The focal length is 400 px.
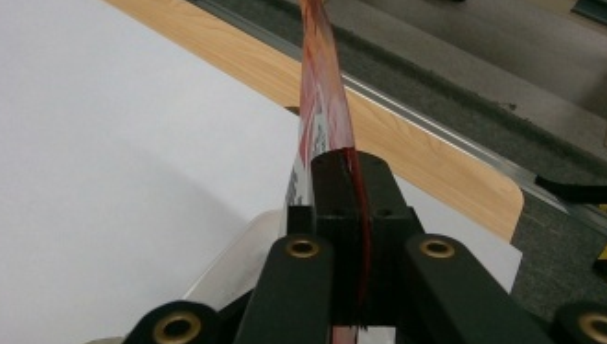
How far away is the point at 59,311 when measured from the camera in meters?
0.290

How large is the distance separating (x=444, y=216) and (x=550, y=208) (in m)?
0.990

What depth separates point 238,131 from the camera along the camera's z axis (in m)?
0.395

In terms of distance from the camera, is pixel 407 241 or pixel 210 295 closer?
pixel 407 241

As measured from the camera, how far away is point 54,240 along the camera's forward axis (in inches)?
12.48

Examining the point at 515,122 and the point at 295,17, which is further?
the point at 295,17

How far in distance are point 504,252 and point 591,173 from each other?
3.699ft

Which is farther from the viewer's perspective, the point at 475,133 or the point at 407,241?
the point at 475,133

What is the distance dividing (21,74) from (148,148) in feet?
0.540

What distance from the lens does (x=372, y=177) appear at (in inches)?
3.86

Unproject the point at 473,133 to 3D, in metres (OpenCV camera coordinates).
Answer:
(0.544, -0.124, 1.262)

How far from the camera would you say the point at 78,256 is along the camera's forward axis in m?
0.312

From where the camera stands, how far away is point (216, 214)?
34.5cm

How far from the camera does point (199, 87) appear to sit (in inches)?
16.59

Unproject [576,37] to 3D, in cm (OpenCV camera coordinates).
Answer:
(113.3, -55.7, 160.6)

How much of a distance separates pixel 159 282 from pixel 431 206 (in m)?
0.244

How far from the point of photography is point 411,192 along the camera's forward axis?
0.380 meters

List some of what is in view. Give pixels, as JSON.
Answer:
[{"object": "packet", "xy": [317, 103]}]
